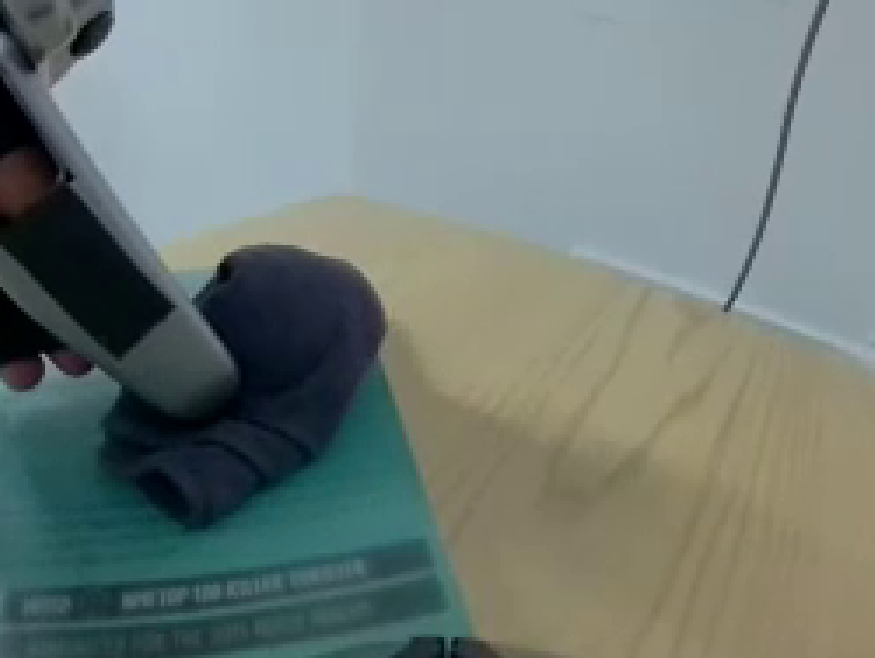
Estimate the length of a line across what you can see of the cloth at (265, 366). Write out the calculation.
True size ≈ 9.5 cm
Edge pixels: (157, 508), (345, 263)
Size in the image = √((345 - 157)² + (508 - 263)²) = 309 px
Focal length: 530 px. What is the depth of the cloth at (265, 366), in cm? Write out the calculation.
Depth = focal length × true size / size in the image = 530 × 9.5 / 309 = 16.3 cm
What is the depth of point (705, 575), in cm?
17.7
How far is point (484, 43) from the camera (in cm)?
52.0
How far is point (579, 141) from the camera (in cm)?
51.4
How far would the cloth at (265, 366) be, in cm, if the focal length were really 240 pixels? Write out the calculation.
Depth = focal length × true size / size in the image = 240 × 9.5 / 309 = 7.4 cm
